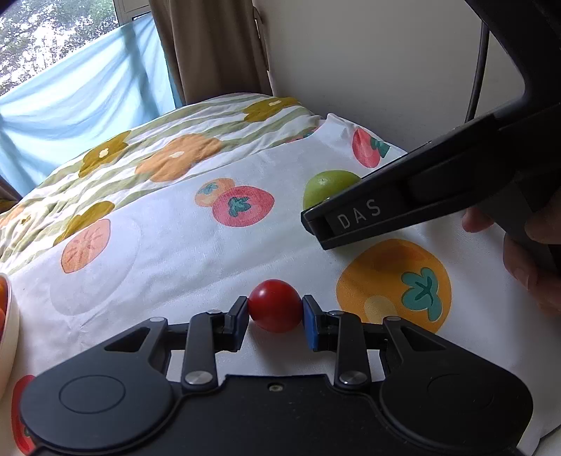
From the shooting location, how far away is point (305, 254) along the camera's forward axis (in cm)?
19.8

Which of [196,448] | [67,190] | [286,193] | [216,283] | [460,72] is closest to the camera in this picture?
[196,448]

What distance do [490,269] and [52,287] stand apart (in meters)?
0.41

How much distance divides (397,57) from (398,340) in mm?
794

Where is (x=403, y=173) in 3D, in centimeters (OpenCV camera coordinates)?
(3.6, -2.0, 6.7)

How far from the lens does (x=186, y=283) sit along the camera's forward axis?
7.59 inches

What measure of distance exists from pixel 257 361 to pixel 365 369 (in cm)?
9.7

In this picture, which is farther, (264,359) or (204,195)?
(204,195)

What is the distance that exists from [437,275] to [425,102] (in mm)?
643

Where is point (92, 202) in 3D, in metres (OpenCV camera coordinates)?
(-0.543, -0.122, 0.631)

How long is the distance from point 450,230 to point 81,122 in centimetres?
163.3

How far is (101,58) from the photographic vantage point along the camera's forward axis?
0.88 metres

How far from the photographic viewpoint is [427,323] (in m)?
0.14

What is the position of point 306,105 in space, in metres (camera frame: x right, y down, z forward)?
(0.141, -0.637, 1.082)

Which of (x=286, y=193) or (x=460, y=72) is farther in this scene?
(x=460, y=72)

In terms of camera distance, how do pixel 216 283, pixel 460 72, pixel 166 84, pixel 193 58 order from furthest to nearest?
pixel 166 84 → pixel 193 58 → pixel 460 72 → pixel 216 283

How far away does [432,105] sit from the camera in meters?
0.55

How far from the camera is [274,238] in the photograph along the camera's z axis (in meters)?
0.21

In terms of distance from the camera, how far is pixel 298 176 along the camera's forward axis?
268mm

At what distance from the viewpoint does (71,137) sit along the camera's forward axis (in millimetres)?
1044

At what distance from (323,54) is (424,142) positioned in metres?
0.52

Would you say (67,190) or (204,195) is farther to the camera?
(67,190)

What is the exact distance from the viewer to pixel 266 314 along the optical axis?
0.14m
